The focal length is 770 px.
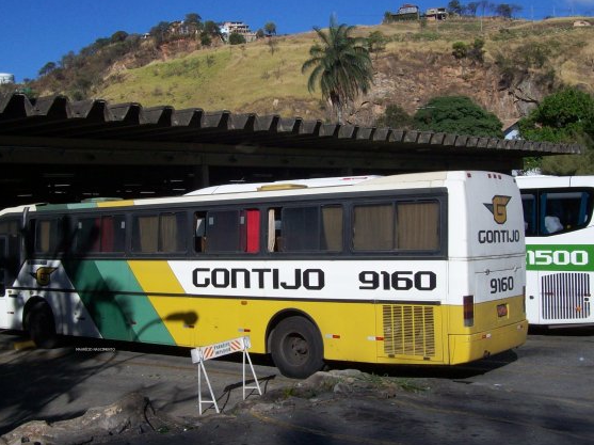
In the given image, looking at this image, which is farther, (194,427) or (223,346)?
(223,346)

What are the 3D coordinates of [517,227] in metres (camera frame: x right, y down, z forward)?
(3.43, 0.08, 11.99)

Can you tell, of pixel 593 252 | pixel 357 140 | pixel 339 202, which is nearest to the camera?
pixel 339 202

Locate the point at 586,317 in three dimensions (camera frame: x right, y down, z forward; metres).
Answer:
(5.50, 1.81, 14.65)

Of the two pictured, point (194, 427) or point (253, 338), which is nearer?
point (194, 427)

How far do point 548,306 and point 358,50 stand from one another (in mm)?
43114

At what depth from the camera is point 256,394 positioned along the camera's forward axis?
10.8m

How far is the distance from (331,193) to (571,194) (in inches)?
232

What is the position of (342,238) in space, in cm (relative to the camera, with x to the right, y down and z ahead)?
(69, 24, 1170)

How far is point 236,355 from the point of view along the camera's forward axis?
14.5 meters

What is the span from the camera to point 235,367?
44.4 ft

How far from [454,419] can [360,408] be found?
1.09 meters

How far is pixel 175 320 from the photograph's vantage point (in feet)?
45.5

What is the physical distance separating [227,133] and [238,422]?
1325cm

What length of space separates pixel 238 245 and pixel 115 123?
6.03 m

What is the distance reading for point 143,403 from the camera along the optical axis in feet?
26.9

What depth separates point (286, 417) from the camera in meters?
8.59

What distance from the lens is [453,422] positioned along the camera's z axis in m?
8.59

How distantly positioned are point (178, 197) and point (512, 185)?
583 cm

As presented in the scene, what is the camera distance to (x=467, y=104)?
3121 inches

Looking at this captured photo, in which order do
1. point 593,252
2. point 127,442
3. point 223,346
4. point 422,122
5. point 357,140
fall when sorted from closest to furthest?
point 127,442
point 223,346
point 593,252
point 357,140
point 422,122

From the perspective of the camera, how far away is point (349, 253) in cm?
1161

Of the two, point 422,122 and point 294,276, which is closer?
point 294,276
